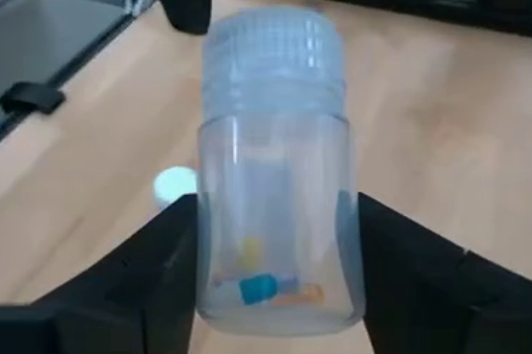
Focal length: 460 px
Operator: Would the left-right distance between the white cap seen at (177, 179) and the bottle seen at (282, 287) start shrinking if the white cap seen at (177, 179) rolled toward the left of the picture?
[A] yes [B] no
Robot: B
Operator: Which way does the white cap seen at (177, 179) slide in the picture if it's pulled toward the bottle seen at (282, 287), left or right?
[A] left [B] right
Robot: B
